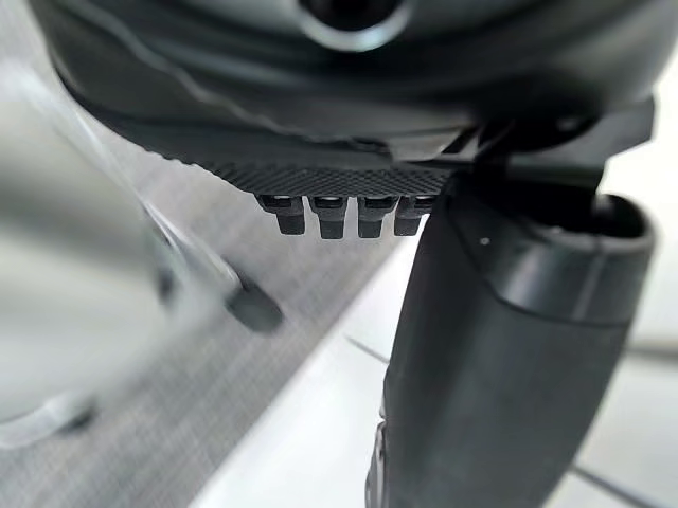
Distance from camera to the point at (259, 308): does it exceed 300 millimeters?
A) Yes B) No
A
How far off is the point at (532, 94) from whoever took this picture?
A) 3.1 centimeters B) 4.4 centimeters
B
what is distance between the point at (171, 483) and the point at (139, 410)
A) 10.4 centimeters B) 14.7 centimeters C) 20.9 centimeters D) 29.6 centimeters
B
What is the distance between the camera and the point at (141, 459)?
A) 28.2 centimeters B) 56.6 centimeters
B
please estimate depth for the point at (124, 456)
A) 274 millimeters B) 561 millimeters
B
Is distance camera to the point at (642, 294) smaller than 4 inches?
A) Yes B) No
A
